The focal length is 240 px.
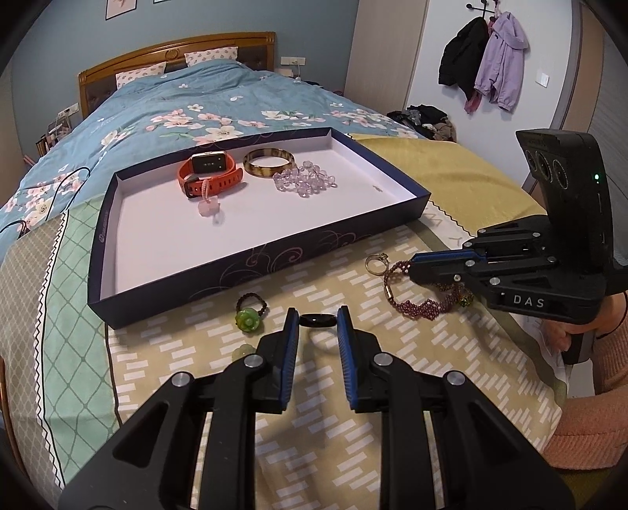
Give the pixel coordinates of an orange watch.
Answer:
(210, 173)

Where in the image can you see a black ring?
(317, 321)

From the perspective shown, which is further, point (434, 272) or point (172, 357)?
point (434, 272)

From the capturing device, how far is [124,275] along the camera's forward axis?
146 millimetres

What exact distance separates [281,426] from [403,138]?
0.463 metres

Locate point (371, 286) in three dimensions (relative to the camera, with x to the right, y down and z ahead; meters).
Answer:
(0.040, 0.025, 0.174)

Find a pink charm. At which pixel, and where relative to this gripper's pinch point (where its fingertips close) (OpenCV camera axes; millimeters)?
(208, 206), offset (-99, -77, 72)

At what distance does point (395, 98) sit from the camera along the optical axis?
174.8cm

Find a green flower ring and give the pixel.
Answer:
[248, 319]

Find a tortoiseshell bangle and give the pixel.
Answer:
(269, 163)

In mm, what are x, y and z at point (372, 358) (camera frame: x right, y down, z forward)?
(20, 38, 80)

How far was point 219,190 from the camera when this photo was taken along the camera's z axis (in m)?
0.223

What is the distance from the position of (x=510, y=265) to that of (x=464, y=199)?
0.215 meters

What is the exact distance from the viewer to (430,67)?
131.5 cm

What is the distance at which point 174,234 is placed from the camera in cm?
18.2

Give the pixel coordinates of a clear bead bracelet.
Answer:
[304,181]

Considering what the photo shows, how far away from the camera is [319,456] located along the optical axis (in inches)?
3.60

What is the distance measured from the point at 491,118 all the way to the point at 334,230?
1.716 meters

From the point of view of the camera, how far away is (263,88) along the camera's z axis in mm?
1035

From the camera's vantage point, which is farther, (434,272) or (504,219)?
(504,219)

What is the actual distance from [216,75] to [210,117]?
1.073 metres

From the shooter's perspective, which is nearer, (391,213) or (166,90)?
(391,213)

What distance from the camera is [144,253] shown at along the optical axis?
0.164 m
